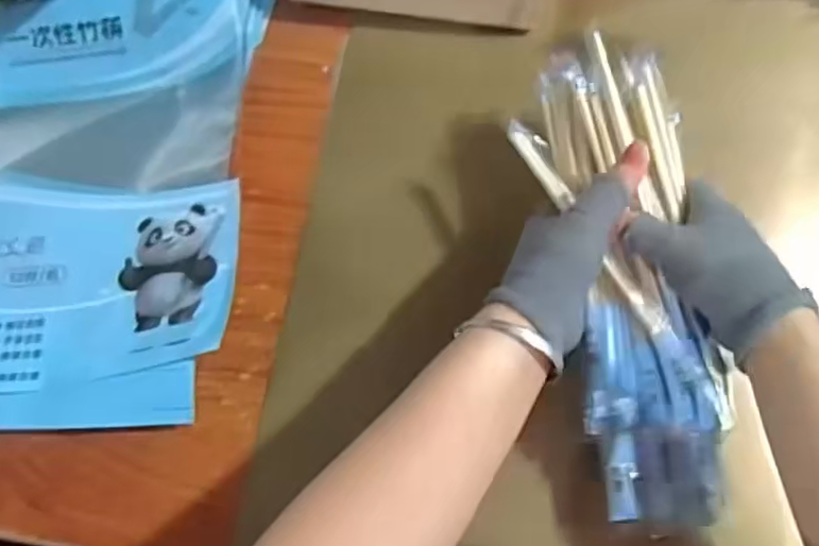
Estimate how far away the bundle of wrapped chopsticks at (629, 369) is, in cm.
40.1
